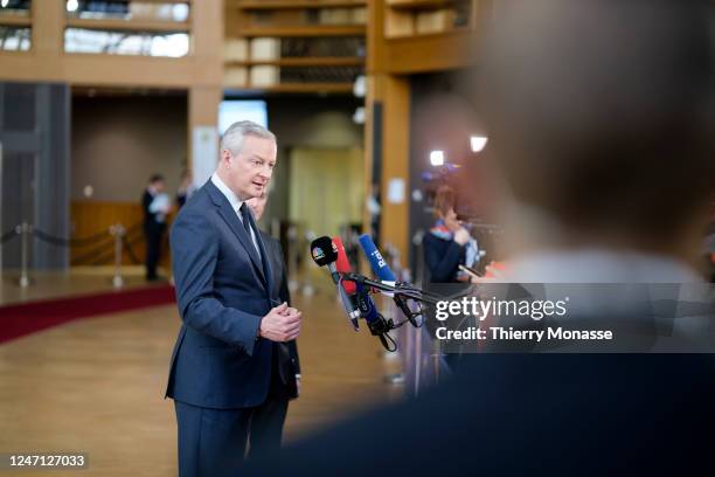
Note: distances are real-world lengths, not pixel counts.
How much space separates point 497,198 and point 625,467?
112 centimetres

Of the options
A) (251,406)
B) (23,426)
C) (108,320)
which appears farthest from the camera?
(108,320)

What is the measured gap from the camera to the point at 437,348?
2.56m

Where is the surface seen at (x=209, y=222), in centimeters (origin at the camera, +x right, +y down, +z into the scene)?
(-36, -4, 277)

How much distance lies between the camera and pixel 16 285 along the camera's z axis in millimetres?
13031

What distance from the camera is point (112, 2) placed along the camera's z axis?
1474cm

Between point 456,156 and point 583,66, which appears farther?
point 456,156

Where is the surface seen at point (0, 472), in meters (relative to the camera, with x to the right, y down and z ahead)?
(-1.48, 0.97, 4.68)

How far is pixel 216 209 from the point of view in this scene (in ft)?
9.27

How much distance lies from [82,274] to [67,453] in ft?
35.8

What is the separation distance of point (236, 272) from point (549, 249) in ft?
2.97

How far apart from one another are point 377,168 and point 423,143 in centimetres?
74

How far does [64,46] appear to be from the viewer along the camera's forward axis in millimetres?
14070

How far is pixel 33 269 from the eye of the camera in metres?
15.4

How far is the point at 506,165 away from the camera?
2.58m

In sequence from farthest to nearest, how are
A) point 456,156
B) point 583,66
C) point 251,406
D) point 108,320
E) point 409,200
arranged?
point 409,200 → point 108,320 → point 456,156 → point 251,406 → point 583,66

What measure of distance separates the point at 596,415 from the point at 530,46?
0.94 meters

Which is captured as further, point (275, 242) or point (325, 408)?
point (275, 242)

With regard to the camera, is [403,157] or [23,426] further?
[403,157]

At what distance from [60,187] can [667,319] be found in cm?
1453

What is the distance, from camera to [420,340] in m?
5.27

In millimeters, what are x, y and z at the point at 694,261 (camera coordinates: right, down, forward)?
(685, 46, 2297)

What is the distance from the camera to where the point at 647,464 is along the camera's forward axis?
1.73m
